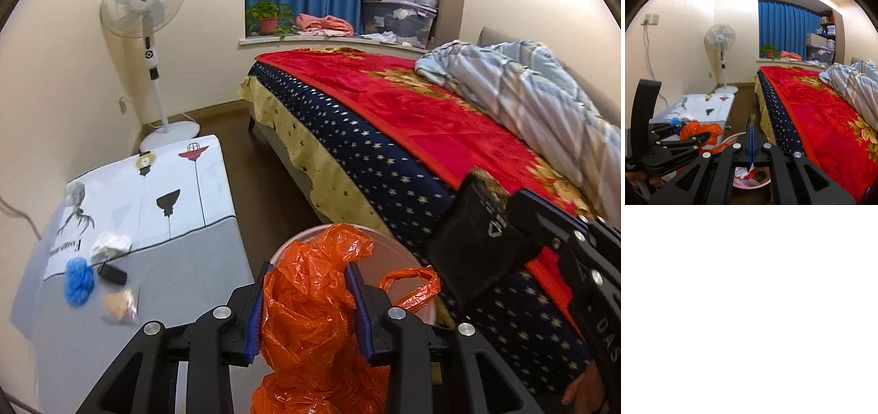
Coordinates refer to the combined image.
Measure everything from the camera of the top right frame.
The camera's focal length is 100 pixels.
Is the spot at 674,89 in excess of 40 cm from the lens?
yes
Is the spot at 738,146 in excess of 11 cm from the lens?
no
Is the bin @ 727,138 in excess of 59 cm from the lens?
no
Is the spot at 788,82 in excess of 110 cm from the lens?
no
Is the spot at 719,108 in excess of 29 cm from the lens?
yes
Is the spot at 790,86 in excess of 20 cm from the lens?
yes
